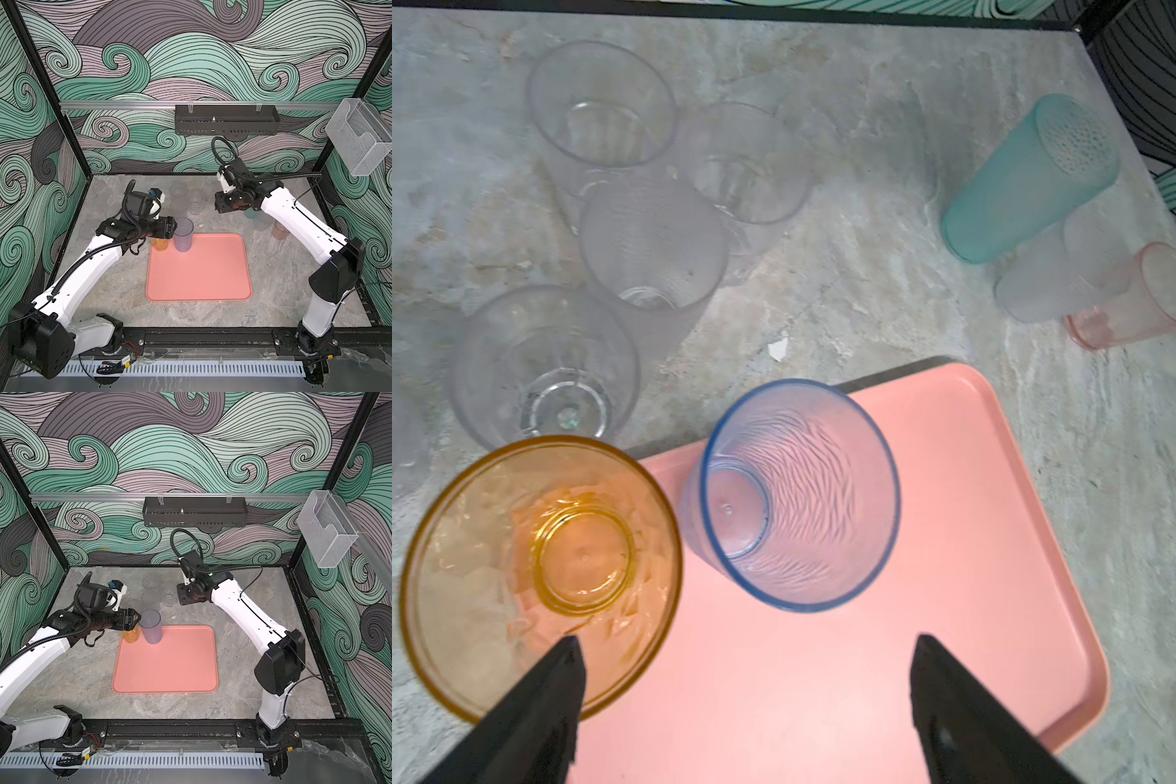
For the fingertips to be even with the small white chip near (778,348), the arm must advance 26.2 cm.
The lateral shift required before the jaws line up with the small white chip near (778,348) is 2.4 cm to the right.
